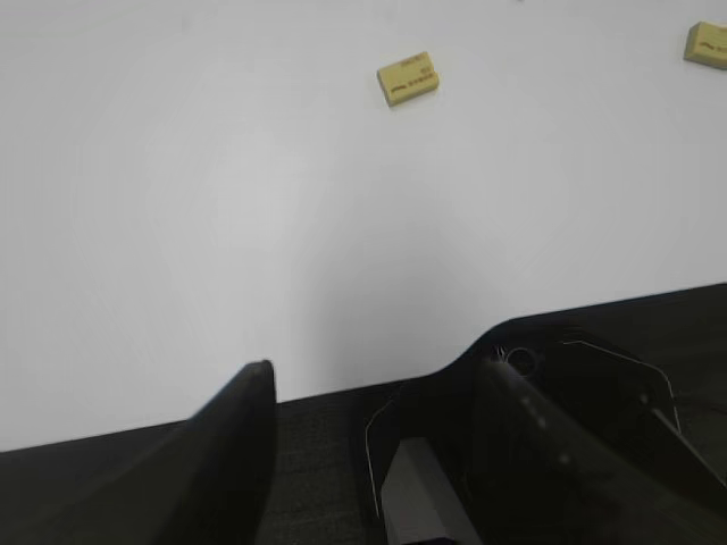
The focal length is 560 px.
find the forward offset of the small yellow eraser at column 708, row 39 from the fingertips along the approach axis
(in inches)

roughly 10.6 in

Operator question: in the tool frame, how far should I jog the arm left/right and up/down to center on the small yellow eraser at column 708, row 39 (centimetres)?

right 20.5 cm, up 7.4 cm

